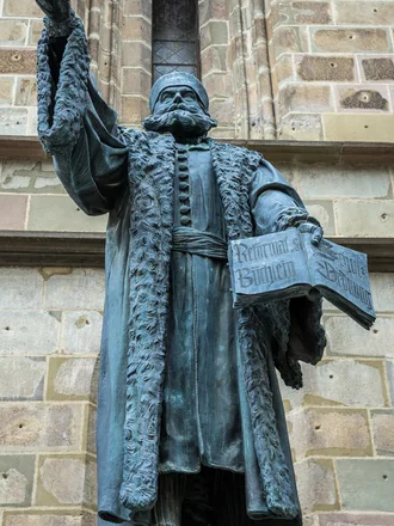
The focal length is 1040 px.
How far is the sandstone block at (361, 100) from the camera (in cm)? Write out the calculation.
Edge pixels: (341, 101), (387, 103)
Actual size ≈ 33.6 cm
Apparent size = sqrt((387 - 341)^2 + (103 - 101)^2) = 46 px
Distance = focal length * actual size / apparent size = 1040 * 33.6 / 46 = 759.7 cm
